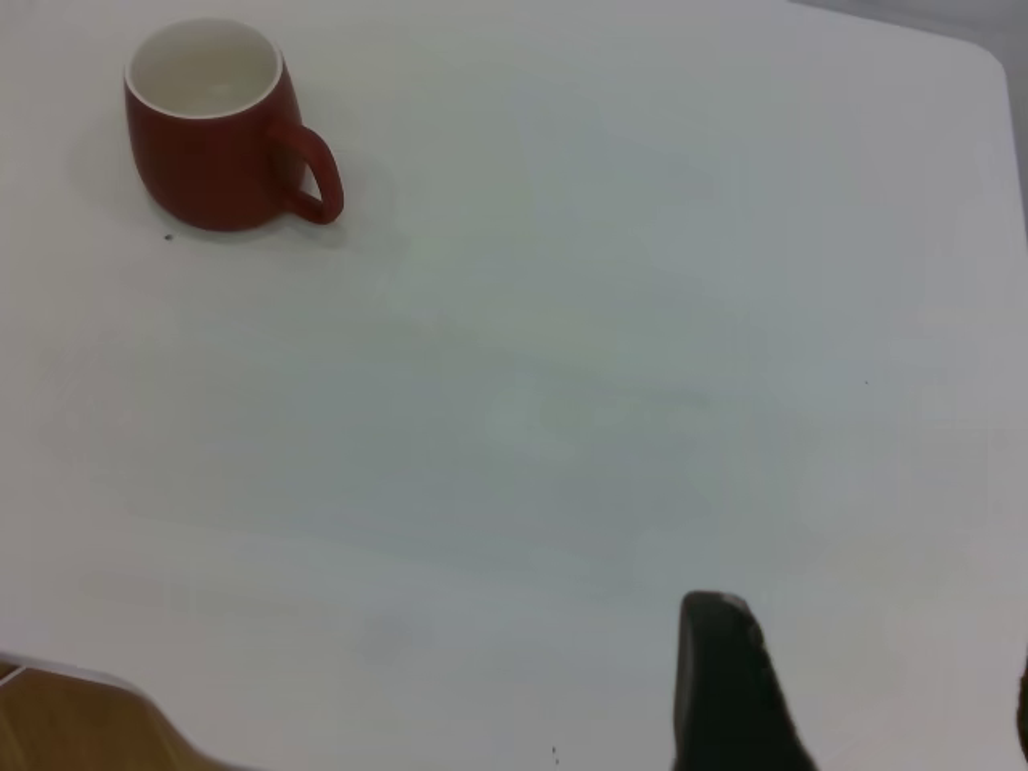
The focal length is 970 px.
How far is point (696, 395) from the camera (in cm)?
55.4
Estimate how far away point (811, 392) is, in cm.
56.2
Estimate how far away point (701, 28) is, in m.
0.714
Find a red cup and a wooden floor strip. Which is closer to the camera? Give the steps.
Red cup: at (211, 129), depth: about 51.2 cm
Wooden floor strip: at (65, 731), depth: about 45.1 cm
Compare the depths: 45.1 < 51.2
Closer: wooden floor strip
